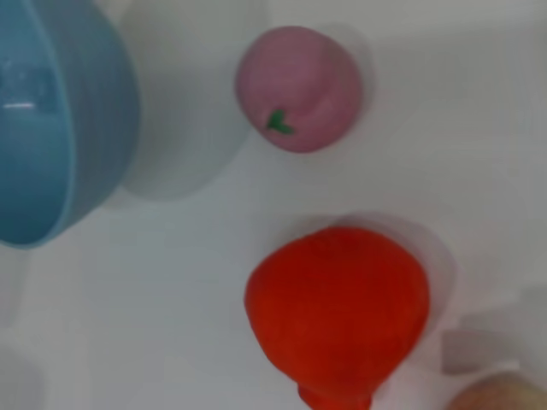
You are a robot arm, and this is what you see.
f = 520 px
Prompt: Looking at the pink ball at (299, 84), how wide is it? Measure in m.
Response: 0.063 metres

